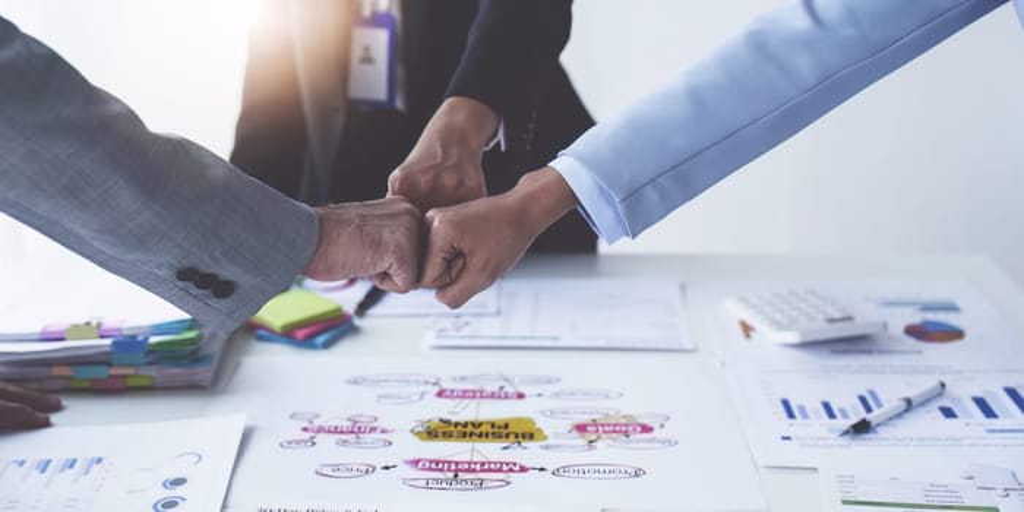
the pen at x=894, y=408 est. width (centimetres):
1.1
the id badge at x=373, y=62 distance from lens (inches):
65.2
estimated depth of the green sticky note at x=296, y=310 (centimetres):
149.8
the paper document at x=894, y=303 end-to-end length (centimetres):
28.2
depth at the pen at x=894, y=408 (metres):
1.299
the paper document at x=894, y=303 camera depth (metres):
1.542
